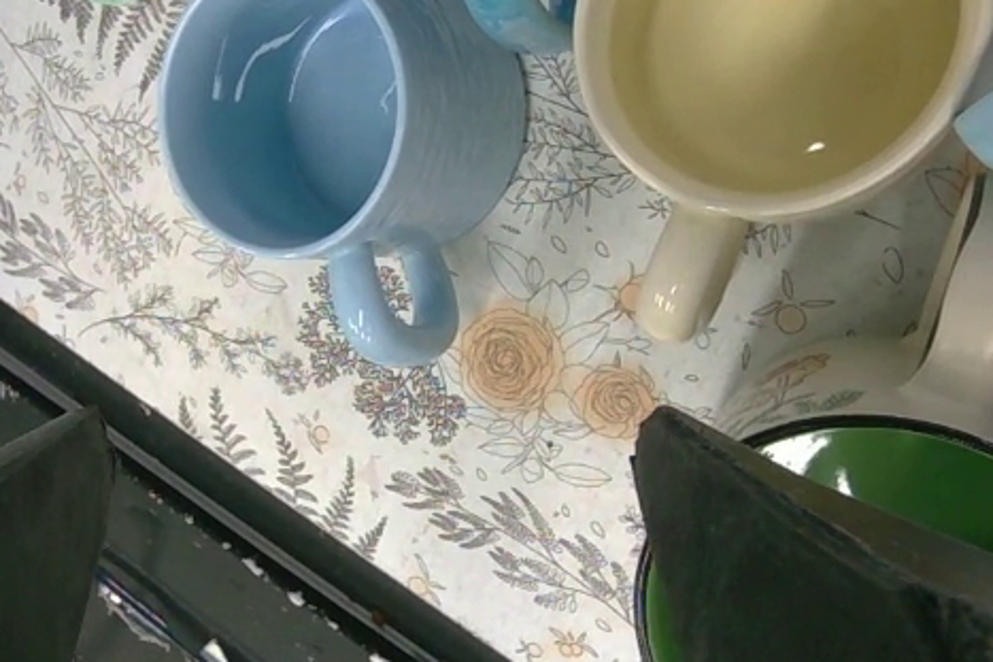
Tapping the light blue mug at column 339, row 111 on its right edge sends it which way, away from the centre or toward the centre of the image?
Answer: Away from the centre
Scanning this image right to left, as in Arabic, would you reach the light blue mug before or after the centre?
Answer: After
